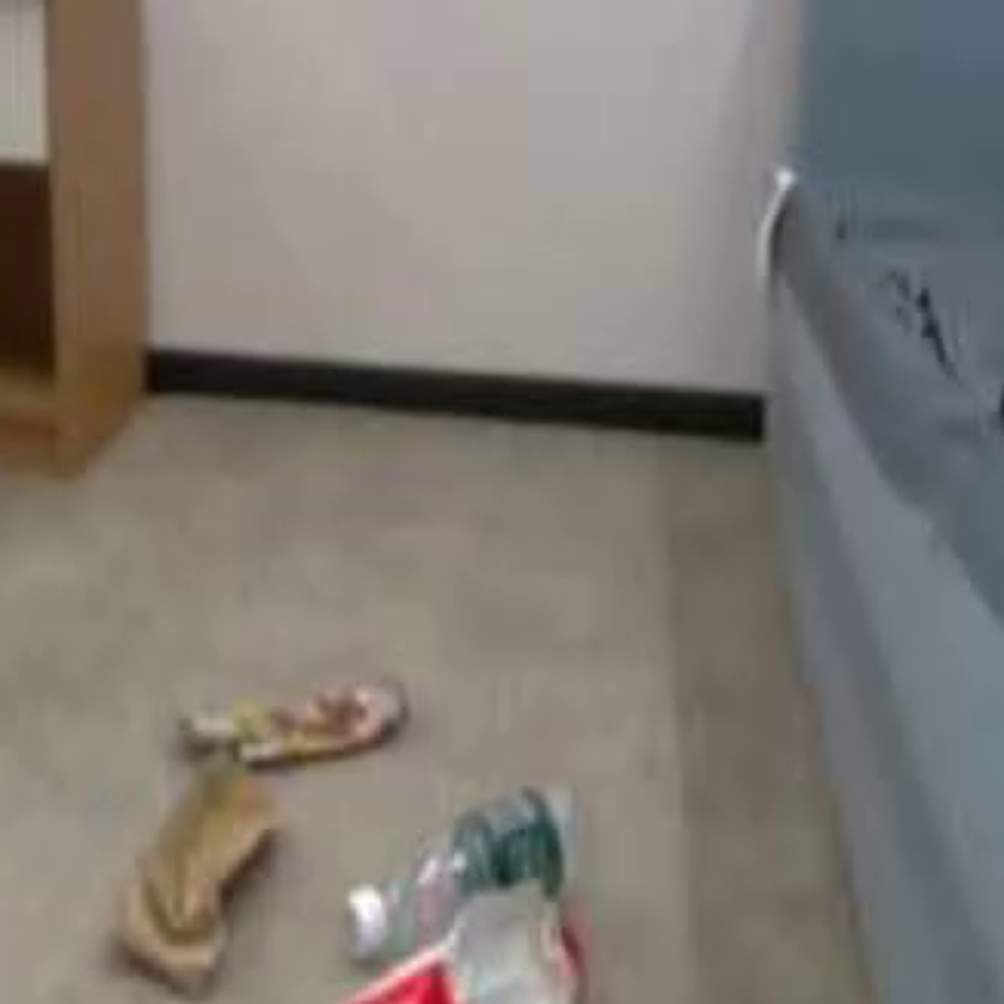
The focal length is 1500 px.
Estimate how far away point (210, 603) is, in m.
1.474
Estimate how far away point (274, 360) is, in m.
2.017
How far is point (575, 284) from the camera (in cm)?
192.7
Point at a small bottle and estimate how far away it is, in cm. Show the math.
Location: (520, 842)
Endpoints: (348, 920), (574, 830)
Size in the image = √((574 − 348)² + (920 − 830)²) = 243 px
True size ≈ 16.1 cm
Depth = focal length × true size ÷ size in the image = 1500 × 16.1 ÷ 243 = 99.4 cm
